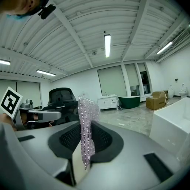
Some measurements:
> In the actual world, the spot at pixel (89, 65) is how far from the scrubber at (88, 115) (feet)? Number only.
12.0
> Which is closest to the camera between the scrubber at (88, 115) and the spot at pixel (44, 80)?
scrubber at (88, 115)
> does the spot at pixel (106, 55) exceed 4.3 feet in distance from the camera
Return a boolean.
true
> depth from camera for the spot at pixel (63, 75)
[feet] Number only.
11.5
